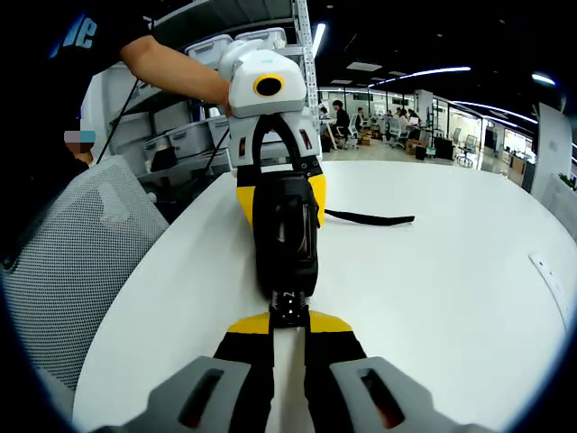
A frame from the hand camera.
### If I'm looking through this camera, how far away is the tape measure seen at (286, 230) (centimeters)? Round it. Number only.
12

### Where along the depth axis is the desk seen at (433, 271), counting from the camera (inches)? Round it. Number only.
6

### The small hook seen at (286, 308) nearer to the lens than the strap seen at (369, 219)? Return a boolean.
True

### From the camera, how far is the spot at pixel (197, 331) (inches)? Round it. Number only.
5

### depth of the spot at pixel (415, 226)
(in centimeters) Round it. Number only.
21

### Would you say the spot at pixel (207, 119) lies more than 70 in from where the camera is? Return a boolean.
False

